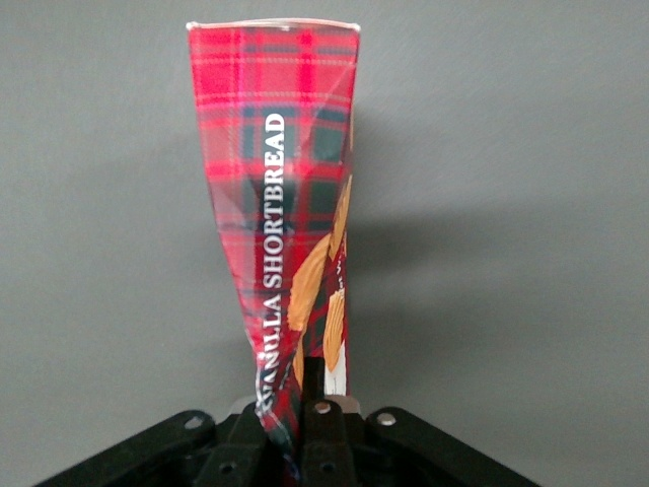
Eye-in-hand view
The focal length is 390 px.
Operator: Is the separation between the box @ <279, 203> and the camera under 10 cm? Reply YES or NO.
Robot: YES
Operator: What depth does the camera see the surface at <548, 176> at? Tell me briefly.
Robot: The surface at <548, 176> sits 21 cm from the camera.
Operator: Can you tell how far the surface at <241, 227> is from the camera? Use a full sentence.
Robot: From the look of it, the surface at <241, 227> is 8 cm from the camera.
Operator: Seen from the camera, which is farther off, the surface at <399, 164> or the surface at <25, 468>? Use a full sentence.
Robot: As for the surface at <399, 164> and the surface at <25, 468>, the farther away is the surface at <25, 468>.
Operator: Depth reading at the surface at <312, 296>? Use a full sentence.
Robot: Relative to the camera, the surface at <312, 296> sits at a depth of 9 cm.
